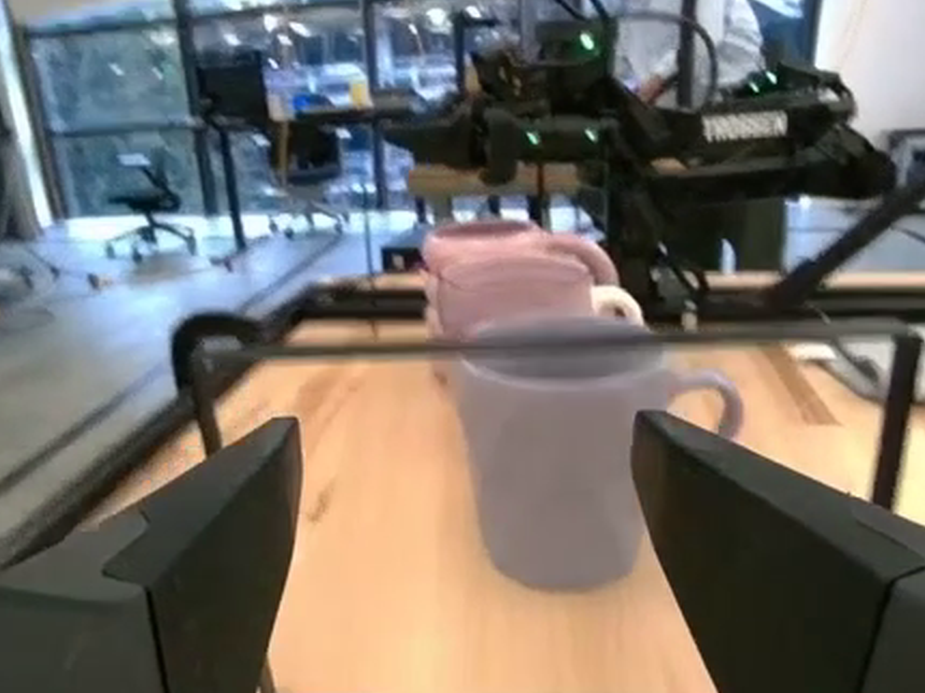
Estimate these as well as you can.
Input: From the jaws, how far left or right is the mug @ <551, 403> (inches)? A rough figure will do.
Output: Should be 2 in right.
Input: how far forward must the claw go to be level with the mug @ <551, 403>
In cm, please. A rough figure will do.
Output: Close to 14 cm.
